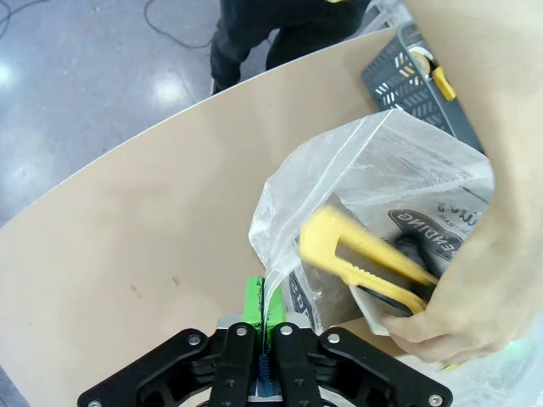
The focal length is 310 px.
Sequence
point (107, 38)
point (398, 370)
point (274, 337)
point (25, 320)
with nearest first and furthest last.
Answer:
point (398, 370) → point (274, 337) → point (25, 320) → point (107, 38)

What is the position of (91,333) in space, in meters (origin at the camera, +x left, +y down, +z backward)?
(0.252, 0.176, -0.355)

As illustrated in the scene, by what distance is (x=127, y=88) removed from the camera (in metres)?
1.252

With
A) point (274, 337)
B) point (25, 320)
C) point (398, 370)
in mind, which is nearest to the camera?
point (398, 370)

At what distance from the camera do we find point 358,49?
17.08 inches

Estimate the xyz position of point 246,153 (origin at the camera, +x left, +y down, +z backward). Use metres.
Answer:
(0.033, -0.071, -0.401)

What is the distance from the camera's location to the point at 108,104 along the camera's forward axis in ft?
4.048

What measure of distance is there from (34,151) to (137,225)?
1274mm

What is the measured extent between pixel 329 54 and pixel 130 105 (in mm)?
1133

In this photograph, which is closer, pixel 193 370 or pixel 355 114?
pixel 193 370

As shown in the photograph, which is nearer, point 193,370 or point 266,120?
point 193,370

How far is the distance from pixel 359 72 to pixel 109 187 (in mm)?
399

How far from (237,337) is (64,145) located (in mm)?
1485

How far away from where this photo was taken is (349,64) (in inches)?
16.93

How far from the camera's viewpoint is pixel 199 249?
38.9cm

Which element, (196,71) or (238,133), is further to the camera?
(196,71)

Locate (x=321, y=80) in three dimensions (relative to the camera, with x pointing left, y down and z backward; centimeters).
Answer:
(-7.4, -18.6, -42.1)

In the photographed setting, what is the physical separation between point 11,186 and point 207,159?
139.6 centimetres

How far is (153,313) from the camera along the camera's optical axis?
375 millimetres

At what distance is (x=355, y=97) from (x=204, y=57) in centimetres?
114.2

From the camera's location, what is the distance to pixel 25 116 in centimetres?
113.5

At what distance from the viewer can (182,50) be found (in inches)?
51.36

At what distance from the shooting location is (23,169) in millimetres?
1137
